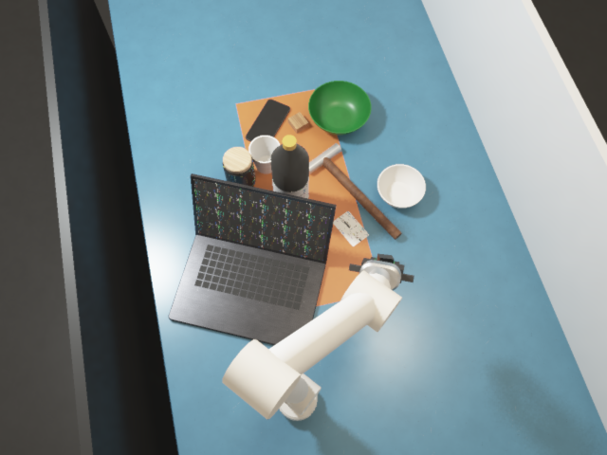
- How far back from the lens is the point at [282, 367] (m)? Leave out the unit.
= 0.75
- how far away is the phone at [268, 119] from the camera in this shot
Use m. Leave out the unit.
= 1.65
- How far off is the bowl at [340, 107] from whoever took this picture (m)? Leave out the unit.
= 1.67
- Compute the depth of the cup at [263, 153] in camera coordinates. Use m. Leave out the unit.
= 1.60
